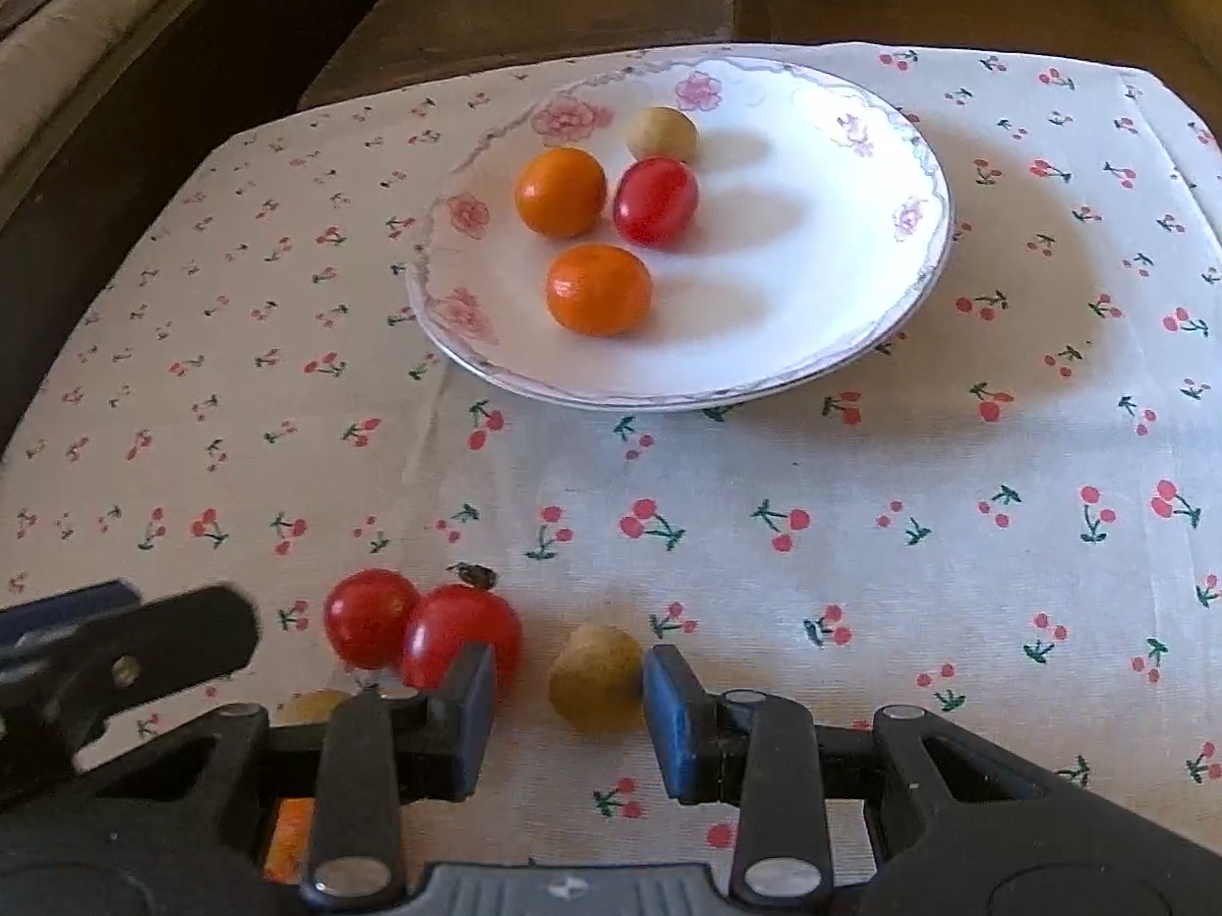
distance camera to the red tomato seen at (655, 200): 23.5 cm
closer to camera (the white floral plate seen at (813, 244) vs the cherry-print cloth seen at (1053, 519)): The cherry-print cloth
measured depth of the orange fruit seen at (600, 288): 21.8 cm
the orange fruit seen at (600, 288) span across: 3.3 cm
